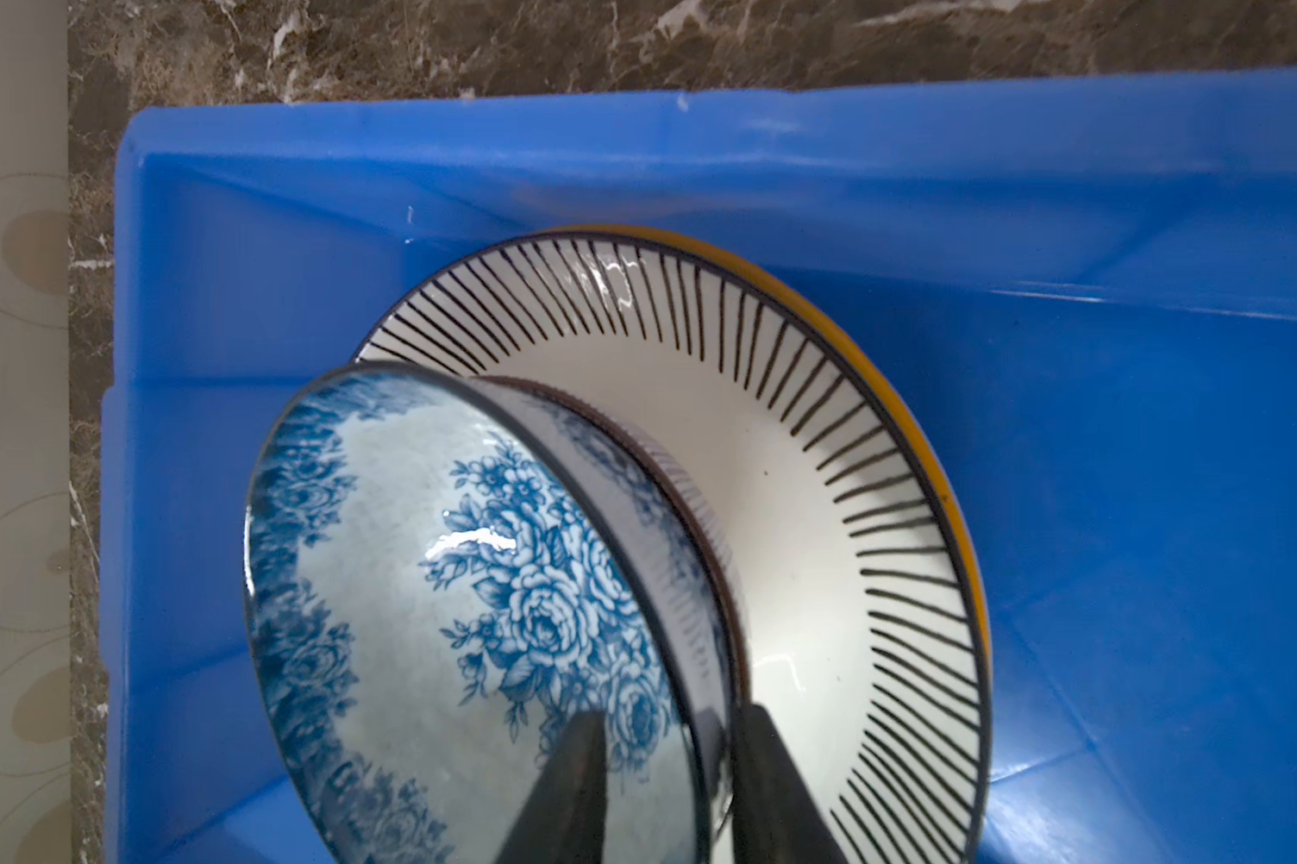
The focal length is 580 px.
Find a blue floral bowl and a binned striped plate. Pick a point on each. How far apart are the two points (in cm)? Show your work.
Blue floral bowl: at (482, 561), depth ≈ 15.7 cm
Binned striped plate: at (643, 321), depth ≈ 15.3 cm
Difference in the image plane ≈ 7.4 cm
Depth difference = 15.7 - 15.3 = 0.4 cm
Straight-line distance = sqrt(difference in the image plane^2 + depth difference^2) = sqrt(7.4^2 + 0.4^2) = 7.4 cm
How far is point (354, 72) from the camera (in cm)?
26.8
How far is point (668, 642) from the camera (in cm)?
7.9
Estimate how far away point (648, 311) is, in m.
0.15
